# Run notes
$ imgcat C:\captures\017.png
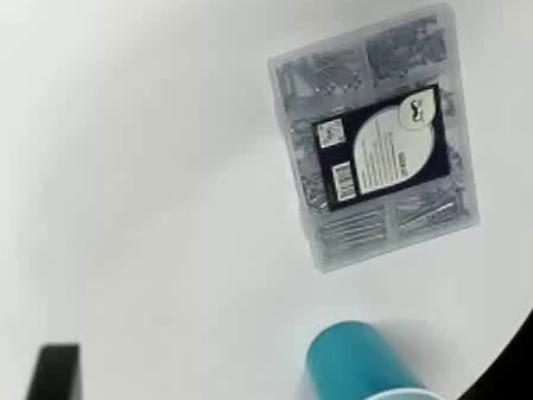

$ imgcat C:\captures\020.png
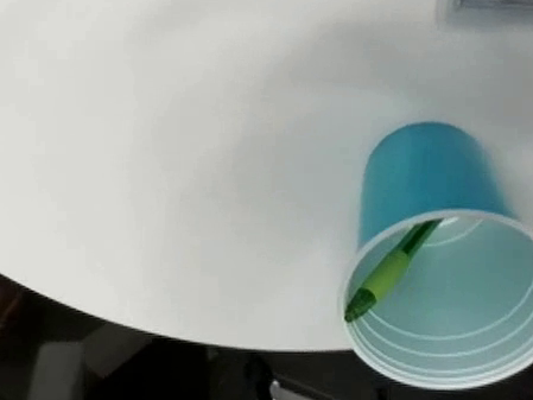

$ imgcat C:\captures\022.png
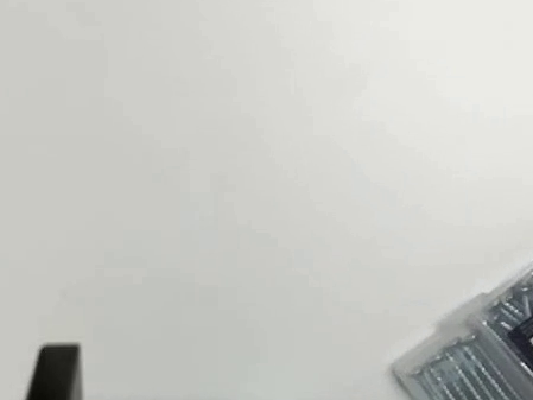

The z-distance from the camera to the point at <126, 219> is 0.432 meters.
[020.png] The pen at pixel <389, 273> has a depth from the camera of 0.408 meters.
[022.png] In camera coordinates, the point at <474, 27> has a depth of 0.419 meters.
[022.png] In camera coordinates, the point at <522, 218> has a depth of 0.408 meters.
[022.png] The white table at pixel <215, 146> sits 0.430 meters from the camera.
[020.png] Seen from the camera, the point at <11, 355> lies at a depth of 1.476 meters.
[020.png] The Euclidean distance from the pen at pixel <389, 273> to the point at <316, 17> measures 0.132 meters.
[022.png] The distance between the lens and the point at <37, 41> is 0.444 meters.
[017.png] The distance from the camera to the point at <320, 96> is 0.601 meters.
